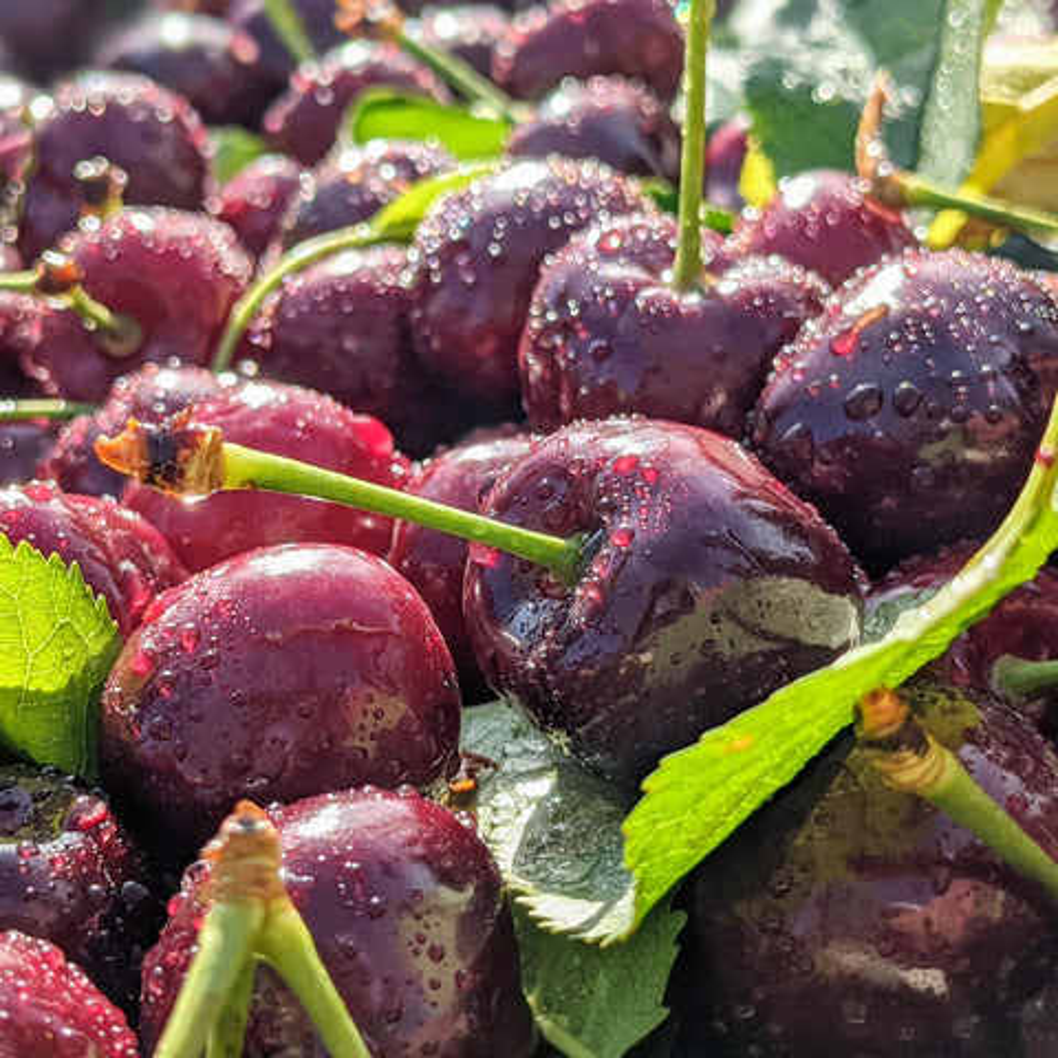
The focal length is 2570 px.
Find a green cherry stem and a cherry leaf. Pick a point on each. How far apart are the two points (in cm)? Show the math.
Green cherry stem: pixel (285, 474), depth ≈ 17.4 cm
Cherry leaf: pixel (426, 124), depth ≈ 29.4 cm
Offset across the image ≈ 4.3 cm
Depth offset = 29.4 - 17.4 = 12.0 cm
Straight-line distance = sqrt(offset across the image^2 + depth offset^2) = sqrt(4.3^2 + 12.0^2) = 12.7 cm
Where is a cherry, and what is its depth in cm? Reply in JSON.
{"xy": [655, 589], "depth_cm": 16.8}
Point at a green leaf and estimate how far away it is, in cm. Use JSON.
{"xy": [552, 827], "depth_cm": 17.7}
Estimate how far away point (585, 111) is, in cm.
26.7
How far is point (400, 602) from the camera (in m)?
0.18
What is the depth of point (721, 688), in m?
0.17
